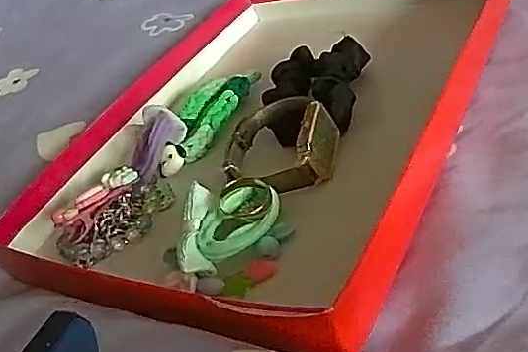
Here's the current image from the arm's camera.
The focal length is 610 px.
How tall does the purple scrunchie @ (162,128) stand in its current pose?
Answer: 2.2 centimeters
